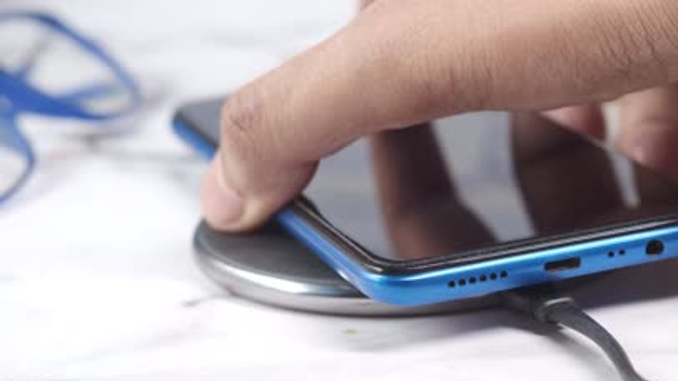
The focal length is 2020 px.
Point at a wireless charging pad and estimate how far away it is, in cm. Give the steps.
Pixel: (294, 276)
Edges: (194, 246), (498, 303)
Size in the image = sqrt((498 - 194)**2 + (303 - 246)**2) = 309 px
Real size ~ 7.1 cm
Distance from the camera = focal length * real size / size in the image = 2020 * 7.1 / 309 = 46.4 cm
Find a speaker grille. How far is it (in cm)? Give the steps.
Pixel: (478, 279)
Edges: (448, 284), (506, 273)
Size in the image = sqrt((506 - 448)**2 + (284 - 273)**2) = 59 px
Real size ~ 1.3 cm
Distance from the camera = focal length * real size / size in the image = 2020 * 1.3 / 59 = 44.5 cm
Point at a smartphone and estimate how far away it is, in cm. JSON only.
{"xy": [480, 209], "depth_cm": 48.1}
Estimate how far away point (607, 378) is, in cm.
42.8
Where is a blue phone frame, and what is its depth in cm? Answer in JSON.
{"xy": [490, 268], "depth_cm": 43.5}
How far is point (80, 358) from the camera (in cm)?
44.7
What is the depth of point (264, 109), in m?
0.47
